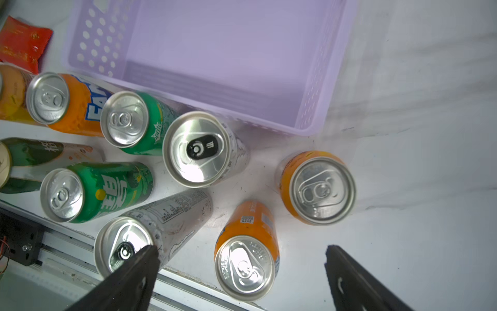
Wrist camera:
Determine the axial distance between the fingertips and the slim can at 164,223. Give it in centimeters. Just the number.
5
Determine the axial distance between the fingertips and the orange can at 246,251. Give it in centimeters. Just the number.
4
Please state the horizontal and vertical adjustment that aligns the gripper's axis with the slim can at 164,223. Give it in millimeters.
left by 69, then down by 30
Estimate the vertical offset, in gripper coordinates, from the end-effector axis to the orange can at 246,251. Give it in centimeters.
down by 5
